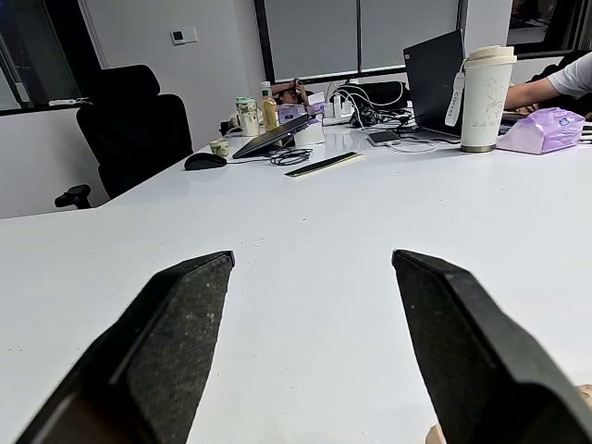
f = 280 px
(1) Taking depth into account, what's the distance between pixel 66,281 and pixel 290,304 in cm? Leave out the unit.
Solution: 26.5
(2) Quick one: depth of pixel 322,312 in cm? Leave out the unit.
Solution: 23.5
(3) Estimate the distance between the camera and pixel 66,281. Give it in cm. Leave out the unit.
Solution: 31.5
(4) Can you tell if pixel 69,302 is closer to the camera than pixel 388,369?
Solution: Nope.
(5) what is distance of pixel 448,226 to the camera
Give it in cm. Leave out the unit.
Solution: 36.3
(6) For pixel 290,304 and pixel 271,413, which is farther from the camera?
Solution: pixel 290,304
